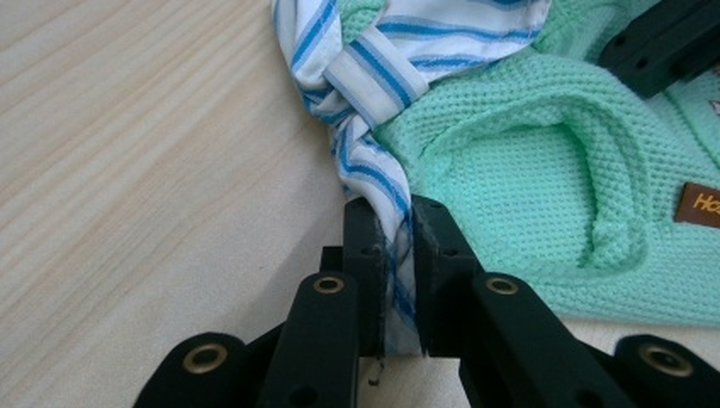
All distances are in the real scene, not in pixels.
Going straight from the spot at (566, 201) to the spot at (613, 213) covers 0.6 inches.
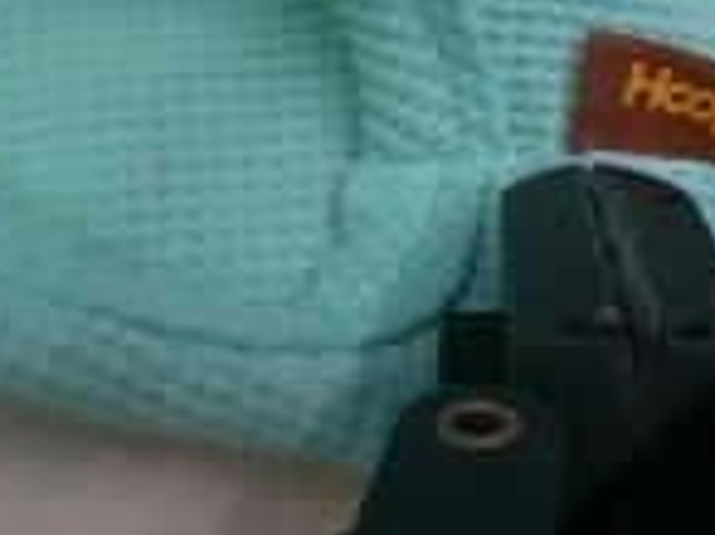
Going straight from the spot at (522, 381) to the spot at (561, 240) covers 0.6 inches.
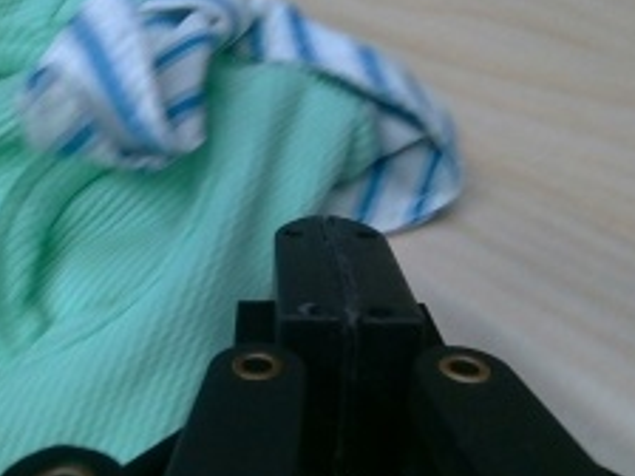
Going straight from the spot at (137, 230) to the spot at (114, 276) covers 0.4 inches.
